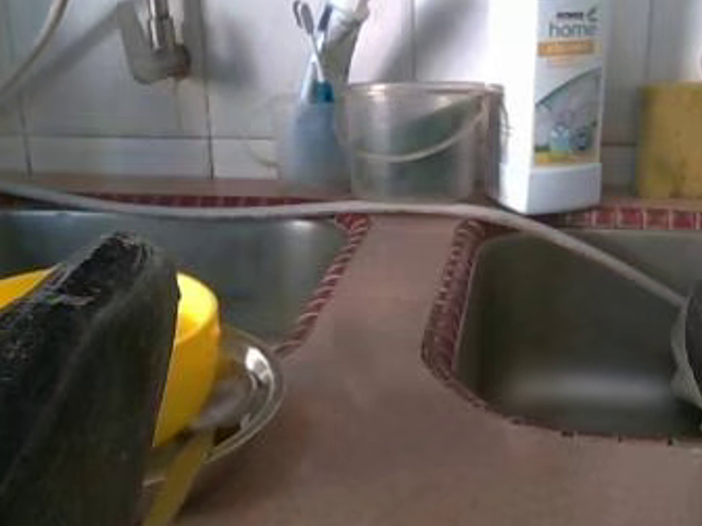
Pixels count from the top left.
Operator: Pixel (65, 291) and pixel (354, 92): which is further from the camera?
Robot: Pixel (354, 92).
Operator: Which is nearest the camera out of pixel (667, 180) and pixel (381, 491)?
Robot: Pixel (381, 491).
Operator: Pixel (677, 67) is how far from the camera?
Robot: Roughly 66.9 centimeters.
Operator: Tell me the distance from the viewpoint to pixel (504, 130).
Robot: Roughly 63.0 centimeters.
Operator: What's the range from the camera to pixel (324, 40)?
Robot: Roughly 64.0 centimeters.
